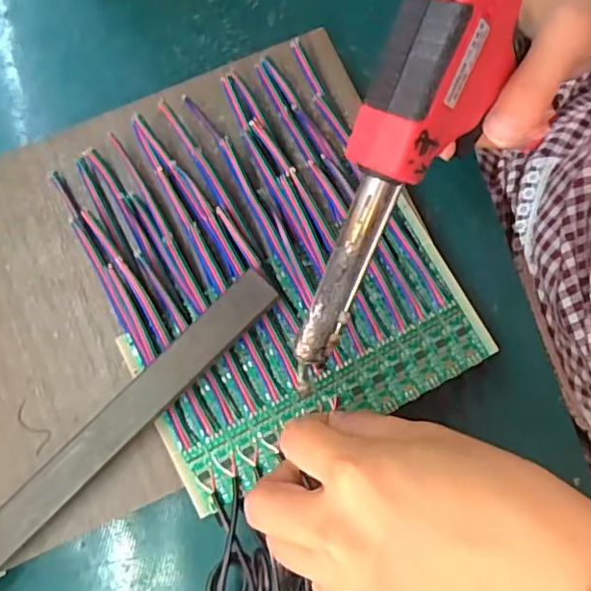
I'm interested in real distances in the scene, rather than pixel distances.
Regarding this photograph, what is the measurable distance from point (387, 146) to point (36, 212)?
0.20m

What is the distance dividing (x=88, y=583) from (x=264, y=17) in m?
0.34

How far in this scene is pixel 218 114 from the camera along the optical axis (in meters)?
0.33

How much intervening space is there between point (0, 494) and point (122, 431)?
2.78 inches

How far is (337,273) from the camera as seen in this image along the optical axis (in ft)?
0.82

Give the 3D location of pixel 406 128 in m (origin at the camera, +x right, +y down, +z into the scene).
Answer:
(0.042, -0.063, 0.221)

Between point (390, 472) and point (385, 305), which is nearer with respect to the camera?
point (390, 472)

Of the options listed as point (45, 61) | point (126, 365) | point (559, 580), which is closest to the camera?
point (559, 580)

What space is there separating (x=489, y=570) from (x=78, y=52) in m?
0.36

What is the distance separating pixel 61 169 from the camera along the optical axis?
32.2 centimetres

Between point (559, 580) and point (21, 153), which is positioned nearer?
point (559, 580)

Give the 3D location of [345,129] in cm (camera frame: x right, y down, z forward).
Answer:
(2.7, -9.0, 32.2)

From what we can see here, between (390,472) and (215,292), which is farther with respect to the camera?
(215,292)

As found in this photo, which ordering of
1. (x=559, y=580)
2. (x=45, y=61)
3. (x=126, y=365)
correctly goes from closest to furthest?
(x=559, y=580)
(x=126, y=365)
(x=45, y=61)

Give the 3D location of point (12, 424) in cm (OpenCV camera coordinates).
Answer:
(-13.8, 6.3, 29.6)

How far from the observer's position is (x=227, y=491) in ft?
0.94

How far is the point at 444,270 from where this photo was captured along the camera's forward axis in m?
0.31

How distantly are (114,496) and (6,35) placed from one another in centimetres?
28.8

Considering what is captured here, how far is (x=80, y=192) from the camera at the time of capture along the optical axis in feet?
1.05

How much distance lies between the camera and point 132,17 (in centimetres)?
38.0

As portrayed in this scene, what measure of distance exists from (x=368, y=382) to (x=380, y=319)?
0.107 feet

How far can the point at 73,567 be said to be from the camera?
310mm

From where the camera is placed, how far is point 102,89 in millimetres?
366
